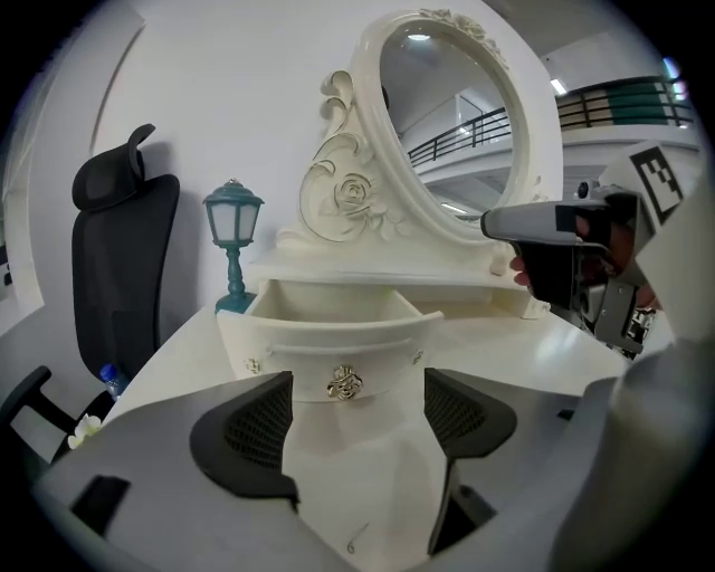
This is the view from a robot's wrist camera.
Distance (the surface at x=365, y=255, the surface at x=330, y=156) - 18 centimetres
Euclidean distance the surface at x=302, y=234 to the surface at x=460, y=369 - 30 centimetres
pixel of the carved scroll ornament - x=345, y=190
